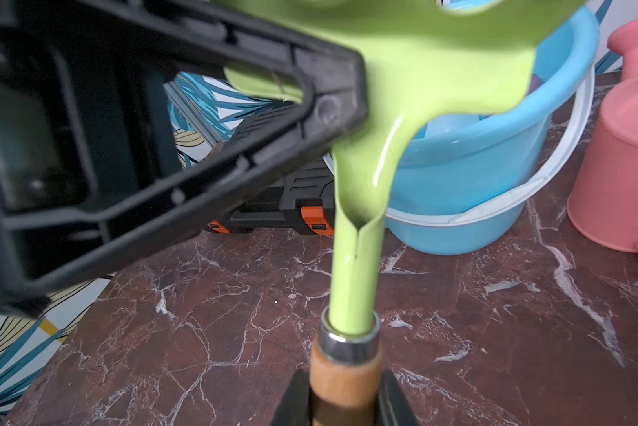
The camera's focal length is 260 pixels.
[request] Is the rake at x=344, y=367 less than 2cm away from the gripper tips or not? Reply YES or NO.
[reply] NO
